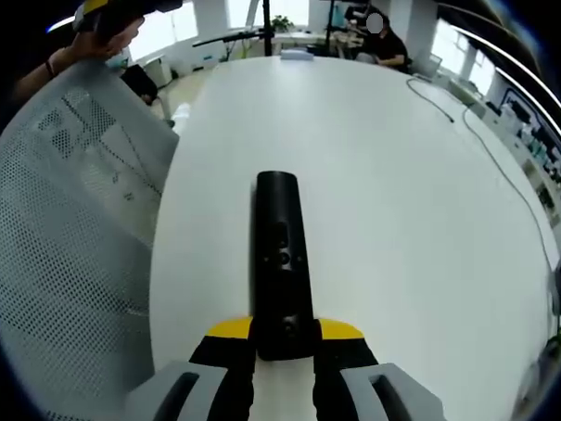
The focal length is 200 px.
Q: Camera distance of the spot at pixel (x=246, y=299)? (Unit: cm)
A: 12.7 cm
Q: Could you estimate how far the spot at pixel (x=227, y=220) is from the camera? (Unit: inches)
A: 6.5 in
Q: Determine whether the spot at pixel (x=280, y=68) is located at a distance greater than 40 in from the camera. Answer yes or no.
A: no
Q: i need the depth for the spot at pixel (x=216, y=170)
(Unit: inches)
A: 7.9 in
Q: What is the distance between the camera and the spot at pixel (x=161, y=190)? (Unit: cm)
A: 20.7 cm
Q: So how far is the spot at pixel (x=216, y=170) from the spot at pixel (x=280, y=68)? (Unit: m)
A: 0.446 m
